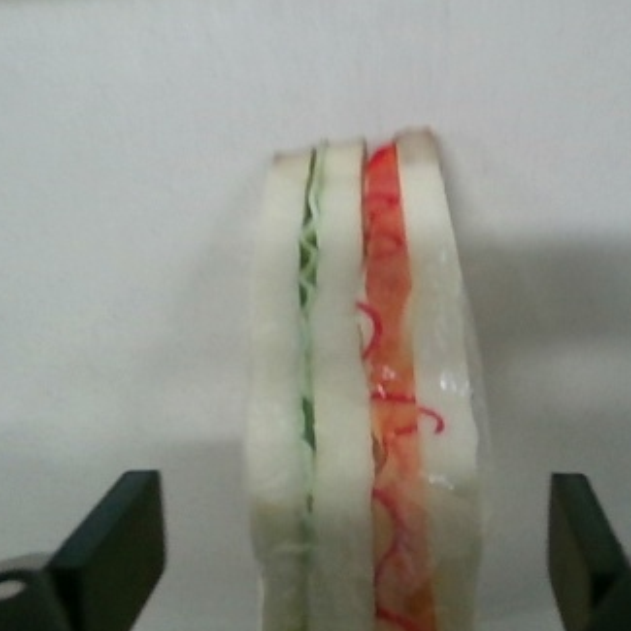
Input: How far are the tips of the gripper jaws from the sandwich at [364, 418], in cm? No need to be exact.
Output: approx. 2 cm
